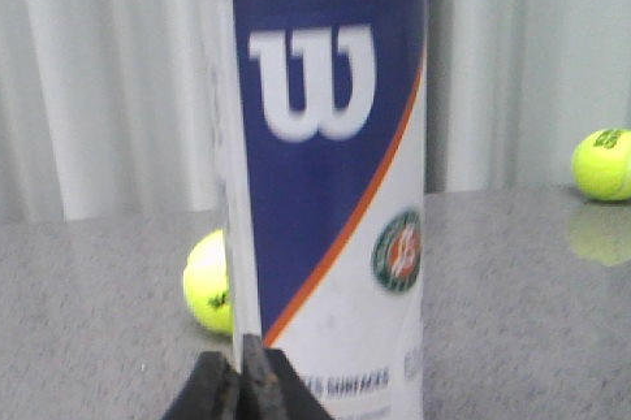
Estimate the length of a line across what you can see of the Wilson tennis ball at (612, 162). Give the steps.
True size ~ 6.3 cm
Opposite edges: (612, 129), (612, 200)
Size in the image = 200 - 129 = 71 px
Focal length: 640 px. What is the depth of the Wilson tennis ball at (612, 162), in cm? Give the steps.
Depth = focal length * true size / size in the image = 640 * 6.3 / 71 = 56.8 cm
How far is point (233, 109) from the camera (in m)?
0.196
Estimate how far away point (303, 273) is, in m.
0.205
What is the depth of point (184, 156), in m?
0.655
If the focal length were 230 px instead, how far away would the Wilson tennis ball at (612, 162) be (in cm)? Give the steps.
Depth = focal length * true size / size in the image = 230 * 6.3 / 71 = 20.4 cm
